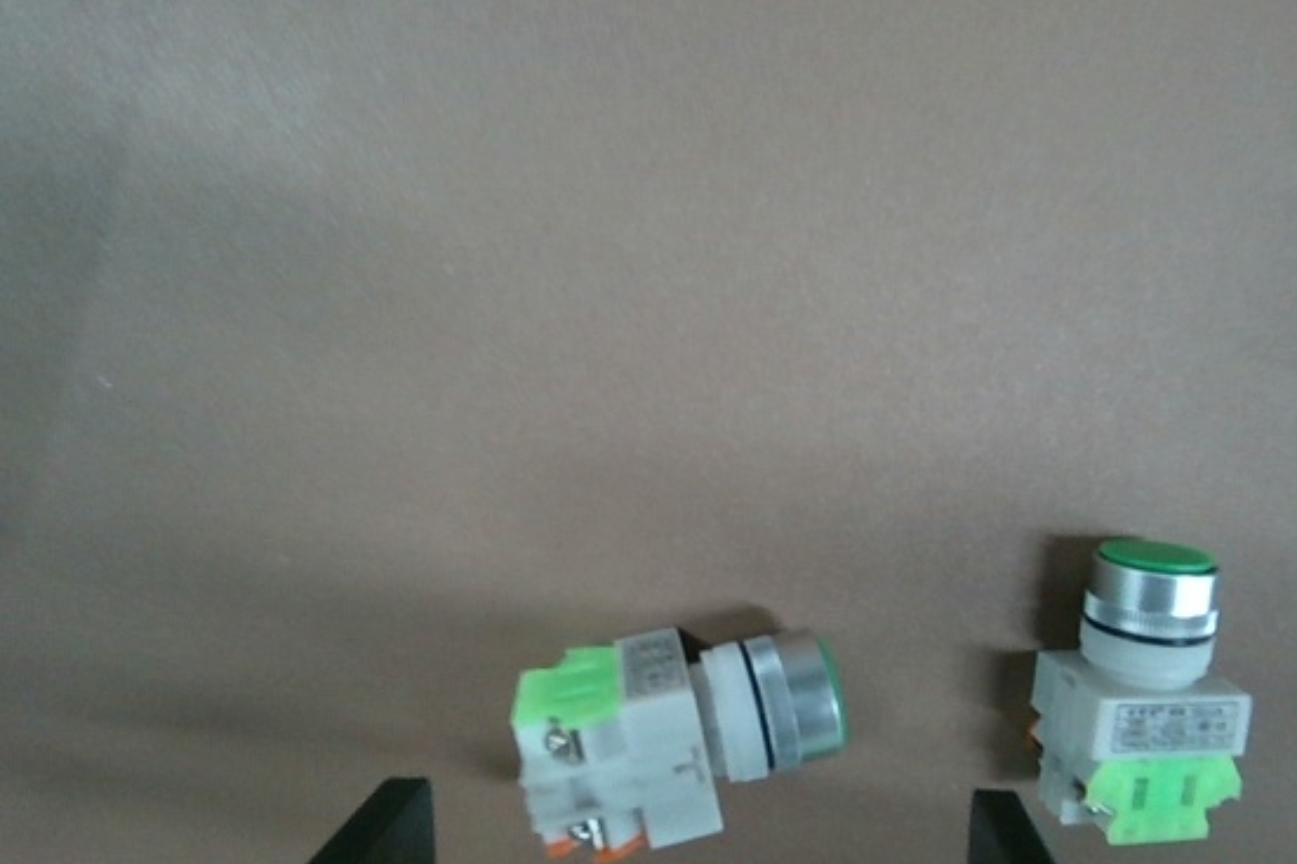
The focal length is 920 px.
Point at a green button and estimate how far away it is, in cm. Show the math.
Location: (1126, 552)
Endpoints: (1100, 550), (1216, 564)
Apparent size = √((1216 − 1100)² + (564 − 550)²) = 117 px
True size ≈ 2.4 cm
Depth = focal length × true size / apparent size = 920 × 2.4 / 117 = 18.9 cm
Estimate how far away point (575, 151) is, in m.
0.179
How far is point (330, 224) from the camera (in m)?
0.173
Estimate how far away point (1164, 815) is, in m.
0.199
